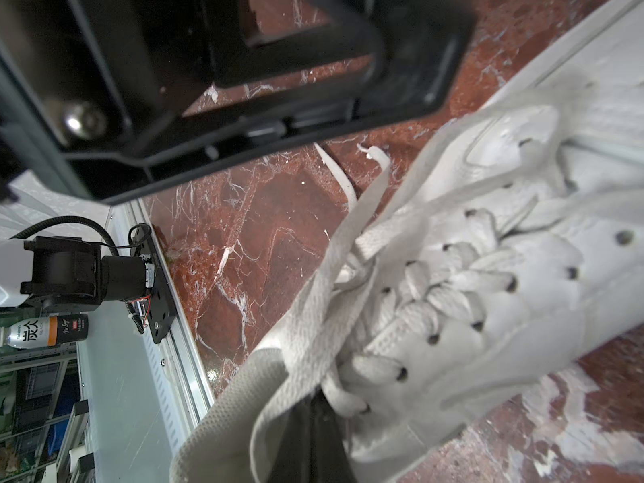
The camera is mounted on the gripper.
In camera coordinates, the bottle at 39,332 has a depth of 59.5 centimetres.
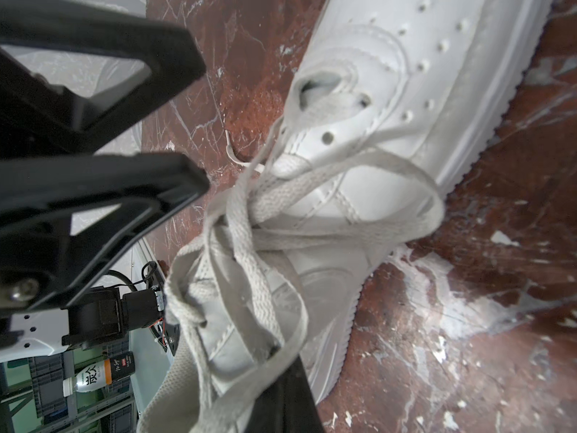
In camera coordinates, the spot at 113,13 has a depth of 6.2 centimetres.
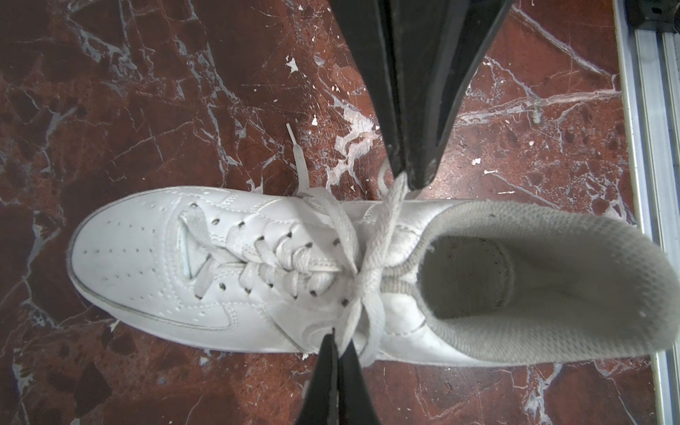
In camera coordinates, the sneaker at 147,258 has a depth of 12.2 centimetres.
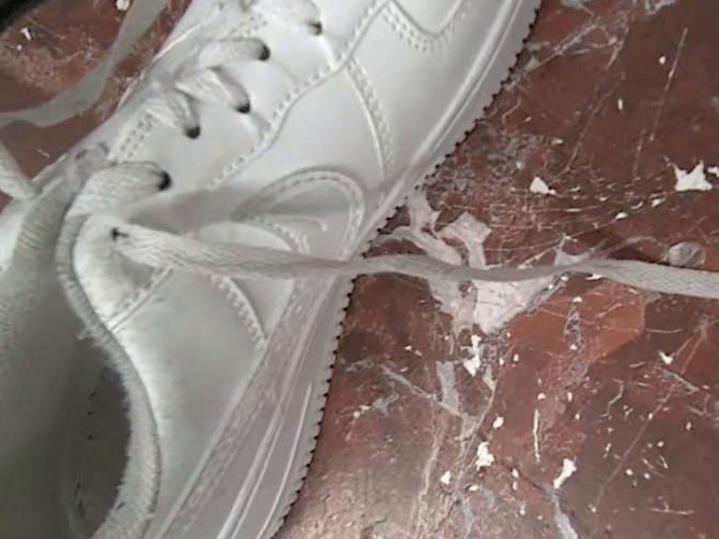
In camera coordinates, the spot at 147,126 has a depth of 18.2 centimetres.
